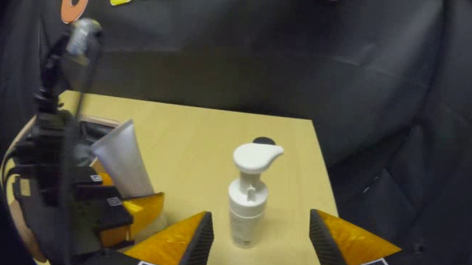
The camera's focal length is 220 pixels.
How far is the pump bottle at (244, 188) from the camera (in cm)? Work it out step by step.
True size ≈ 4.5 cm
Edges: (229, 184), (268, 196)
Apparent size = sqrt((268 - 229)^2 + (196 - 184)^2) = 41 px
Distance = focal length * true size / apparent size = 220 * 4.5 / 41 = 24.1 cm
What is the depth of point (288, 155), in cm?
51.2
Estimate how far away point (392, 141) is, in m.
0.701
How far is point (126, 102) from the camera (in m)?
0.650
